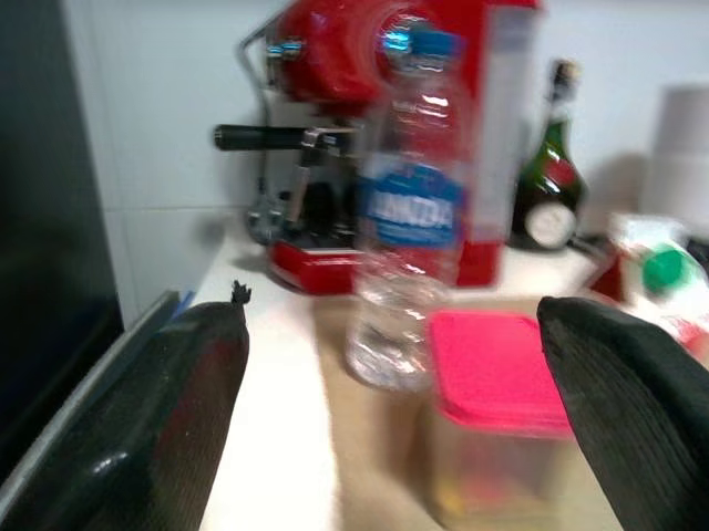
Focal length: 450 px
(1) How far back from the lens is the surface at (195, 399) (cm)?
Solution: Close to 6.9 centimetres.
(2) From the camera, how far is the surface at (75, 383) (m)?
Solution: About 0.448 metres from the camera.
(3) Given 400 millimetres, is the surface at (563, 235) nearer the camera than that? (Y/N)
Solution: N
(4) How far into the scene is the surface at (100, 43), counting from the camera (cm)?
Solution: 53.6 centimetres from the camera.
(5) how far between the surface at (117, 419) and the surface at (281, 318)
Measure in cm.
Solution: About 34.8 centimetres apart.
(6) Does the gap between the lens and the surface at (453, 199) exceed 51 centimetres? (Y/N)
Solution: N
